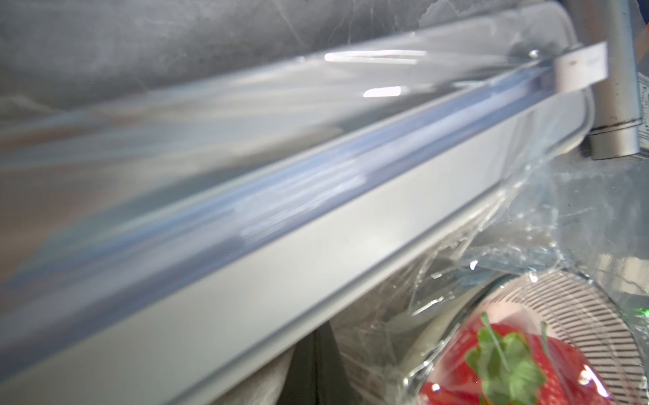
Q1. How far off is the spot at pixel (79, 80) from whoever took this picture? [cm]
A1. 8.1 cm

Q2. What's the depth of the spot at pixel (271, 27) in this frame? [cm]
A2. 10.5 cm

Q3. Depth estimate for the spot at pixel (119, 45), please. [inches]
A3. 3.4 in

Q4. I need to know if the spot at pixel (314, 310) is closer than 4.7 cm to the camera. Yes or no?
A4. no

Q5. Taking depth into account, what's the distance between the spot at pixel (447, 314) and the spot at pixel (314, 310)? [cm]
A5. 6.1 cm

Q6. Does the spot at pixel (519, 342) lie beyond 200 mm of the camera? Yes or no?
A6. no

